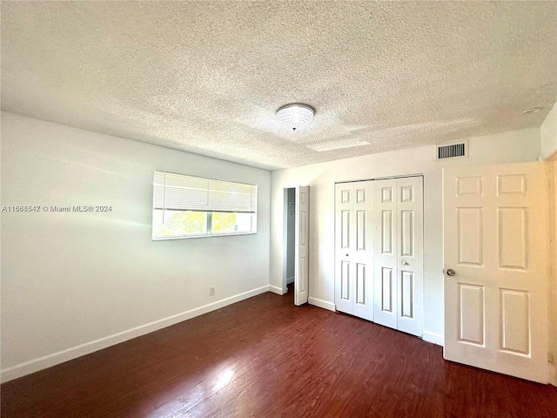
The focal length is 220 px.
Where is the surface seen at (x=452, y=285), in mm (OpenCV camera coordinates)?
(1895, 827, 2441)

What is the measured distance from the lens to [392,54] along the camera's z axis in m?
1.28

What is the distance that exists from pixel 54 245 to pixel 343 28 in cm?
315

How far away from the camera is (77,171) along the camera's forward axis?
244 cm

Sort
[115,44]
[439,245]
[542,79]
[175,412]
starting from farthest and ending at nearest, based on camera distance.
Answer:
[439,245]
[175,412]
[542,79]
[115,44]

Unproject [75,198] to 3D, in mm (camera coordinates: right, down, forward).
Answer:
(-2193, -117, 2426)

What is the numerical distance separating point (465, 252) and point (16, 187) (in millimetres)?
4526

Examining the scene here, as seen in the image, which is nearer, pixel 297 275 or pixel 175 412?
pixel 175 412

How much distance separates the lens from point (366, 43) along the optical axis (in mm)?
1197

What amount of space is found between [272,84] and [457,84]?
4.22 feet

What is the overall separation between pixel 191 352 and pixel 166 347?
0.33 meters

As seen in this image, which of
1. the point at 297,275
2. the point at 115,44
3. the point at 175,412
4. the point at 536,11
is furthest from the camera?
the point at 297,275

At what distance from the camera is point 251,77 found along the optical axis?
149cm

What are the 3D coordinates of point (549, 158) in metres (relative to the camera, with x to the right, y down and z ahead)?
(2.46, -0.46, 2.04)

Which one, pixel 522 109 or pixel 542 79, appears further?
pixel 522 109

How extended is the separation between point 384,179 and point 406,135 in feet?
2.64

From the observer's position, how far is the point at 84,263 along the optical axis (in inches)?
97.8

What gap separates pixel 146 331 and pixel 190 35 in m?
3.29

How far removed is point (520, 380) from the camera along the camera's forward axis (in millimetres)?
2125

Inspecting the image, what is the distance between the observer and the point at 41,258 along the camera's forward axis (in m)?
2.24

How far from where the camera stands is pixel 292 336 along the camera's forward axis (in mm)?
2883

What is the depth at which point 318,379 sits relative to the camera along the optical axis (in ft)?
6.99

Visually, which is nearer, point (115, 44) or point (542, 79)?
point (115, 44)
